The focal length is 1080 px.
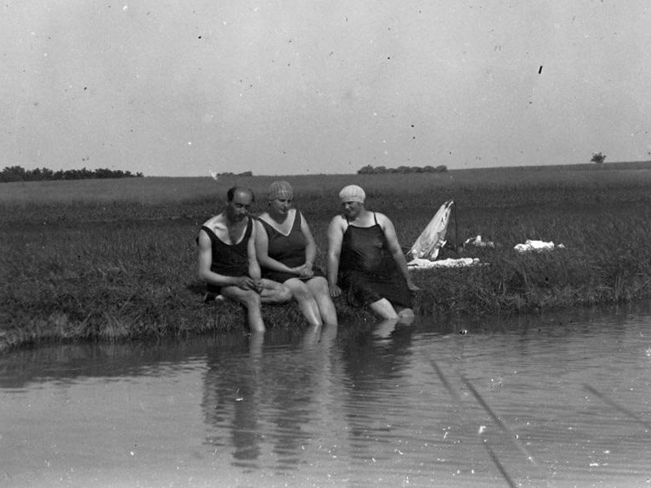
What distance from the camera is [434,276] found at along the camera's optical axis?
13.0 meters

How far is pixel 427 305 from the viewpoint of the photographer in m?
12.3

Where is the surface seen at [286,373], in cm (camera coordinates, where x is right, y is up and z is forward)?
(-32, -104, 866)

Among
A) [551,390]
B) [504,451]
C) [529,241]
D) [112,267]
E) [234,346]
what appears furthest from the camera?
[529,241]

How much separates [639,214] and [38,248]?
14197 millimetres

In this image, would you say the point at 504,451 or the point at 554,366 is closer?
the point at 504,451

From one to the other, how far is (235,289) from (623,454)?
548 cm

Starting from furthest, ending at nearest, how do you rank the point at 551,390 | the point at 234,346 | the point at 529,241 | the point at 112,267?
the point at 529,241
the point at 112,267
the point at 234,346
the point at 551,390

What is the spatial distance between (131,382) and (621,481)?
4291mm

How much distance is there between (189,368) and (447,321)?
3.70m

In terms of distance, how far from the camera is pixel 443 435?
6.48m

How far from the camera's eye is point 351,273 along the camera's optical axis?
37.5ft

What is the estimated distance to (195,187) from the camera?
42.2 m

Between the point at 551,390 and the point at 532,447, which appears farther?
the point at 551,390

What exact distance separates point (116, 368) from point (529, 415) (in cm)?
371

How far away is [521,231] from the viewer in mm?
17824

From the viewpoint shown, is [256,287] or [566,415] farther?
[256,287]

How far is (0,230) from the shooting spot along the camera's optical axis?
81.7ft

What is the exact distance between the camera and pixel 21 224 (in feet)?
88.5

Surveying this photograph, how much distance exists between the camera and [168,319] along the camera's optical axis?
1089cm

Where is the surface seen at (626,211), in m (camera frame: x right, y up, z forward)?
(8.00, 0.88, 28.87)

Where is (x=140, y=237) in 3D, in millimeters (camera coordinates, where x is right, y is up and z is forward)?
(-3309, 124, 19272)

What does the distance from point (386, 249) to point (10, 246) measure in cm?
911
